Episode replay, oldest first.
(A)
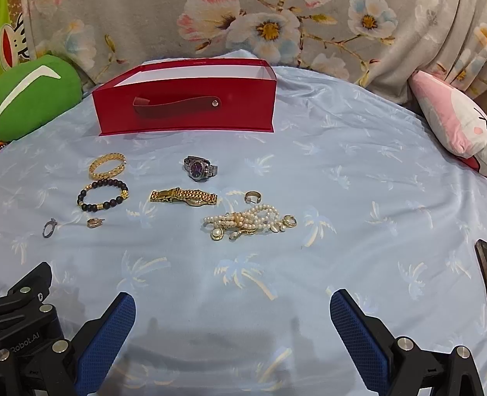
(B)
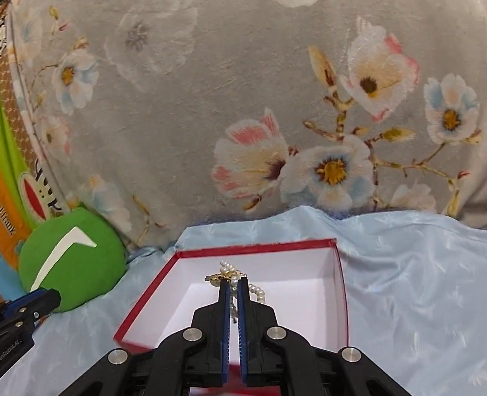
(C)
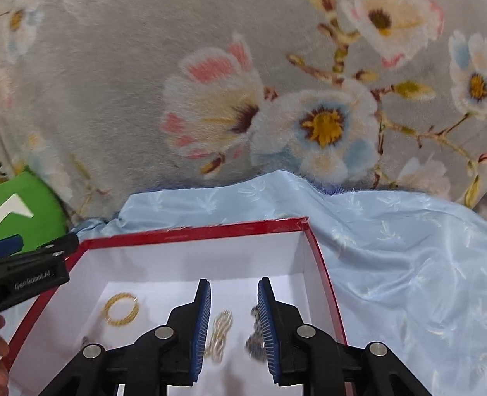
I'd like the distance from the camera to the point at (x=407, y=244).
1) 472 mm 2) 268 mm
2
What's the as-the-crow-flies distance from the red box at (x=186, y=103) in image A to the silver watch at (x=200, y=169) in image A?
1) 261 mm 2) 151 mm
2
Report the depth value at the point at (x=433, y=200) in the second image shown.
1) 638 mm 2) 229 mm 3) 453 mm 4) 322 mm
3
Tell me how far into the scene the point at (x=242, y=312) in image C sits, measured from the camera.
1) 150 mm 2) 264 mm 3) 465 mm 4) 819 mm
2
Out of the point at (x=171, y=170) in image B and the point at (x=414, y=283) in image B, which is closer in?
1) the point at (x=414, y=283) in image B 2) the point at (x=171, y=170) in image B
1
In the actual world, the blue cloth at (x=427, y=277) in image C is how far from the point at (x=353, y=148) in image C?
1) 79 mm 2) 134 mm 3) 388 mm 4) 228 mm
4
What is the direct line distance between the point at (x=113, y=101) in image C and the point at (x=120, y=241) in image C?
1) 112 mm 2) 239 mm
2
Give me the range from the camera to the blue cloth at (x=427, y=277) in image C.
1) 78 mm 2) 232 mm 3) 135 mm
2
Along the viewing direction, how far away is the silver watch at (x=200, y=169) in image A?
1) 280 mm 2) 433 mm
1
